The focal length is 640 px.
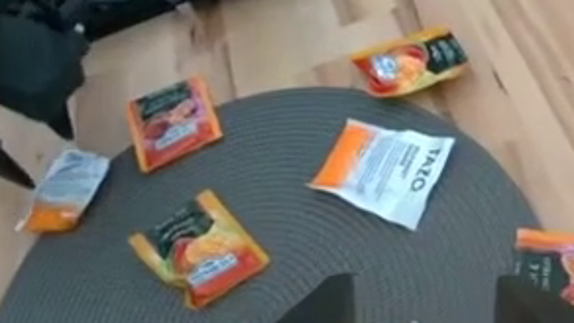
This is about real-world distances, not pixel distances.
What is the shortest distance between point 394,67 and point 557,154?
0.427ft

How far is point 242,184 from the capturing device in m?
0.45

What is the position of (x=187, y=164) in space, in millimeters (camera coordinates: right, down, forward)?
(-70, 3, 476)

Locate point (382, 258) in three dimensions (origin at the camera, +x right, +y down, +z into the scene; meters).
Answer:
(0.058, 0.058, 0.377)

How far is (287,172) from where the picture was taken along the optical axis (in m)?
0.44

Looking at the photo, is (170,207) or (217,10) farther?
(217,10)

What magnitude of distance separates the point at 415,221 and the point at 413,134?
0.06 m

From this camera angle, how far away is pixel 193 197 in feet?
1.49

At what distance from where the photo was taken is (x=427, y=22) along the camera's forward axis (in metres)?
0.48

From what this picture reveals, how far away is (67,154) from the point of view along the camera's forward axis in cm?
52.1

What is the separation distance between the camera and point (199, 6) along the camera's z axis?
581 mm

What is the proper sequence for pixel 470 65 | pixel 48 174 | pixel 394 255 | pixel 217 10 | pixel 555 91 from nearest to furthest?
1. pixel 394 255
2. pixel 555 91
3. pixel 470 65
4. pixel 48 174
5. pixel 217 10

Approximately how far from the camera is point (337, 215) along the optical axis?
0.41m

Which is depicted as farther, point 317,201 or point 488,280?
point 317,201

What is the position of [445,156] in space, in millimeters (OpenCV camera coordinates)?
(101, -3, 396)

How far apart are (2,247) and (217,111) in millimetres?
187

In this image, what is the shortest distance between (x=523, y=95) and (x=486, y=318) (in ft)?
0.52

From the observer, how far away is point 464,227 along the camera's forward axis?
1.213ft

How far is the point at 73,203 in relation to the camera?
48.3 centimetres

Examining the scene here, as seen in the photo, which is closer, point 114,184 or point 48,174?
point 114,184

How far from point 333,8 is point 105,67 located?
0.677 feet

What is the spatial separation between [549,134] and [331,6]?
0.710ft

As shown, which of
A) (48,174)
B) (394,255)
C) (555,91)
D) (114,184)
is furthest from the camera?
(48,174)
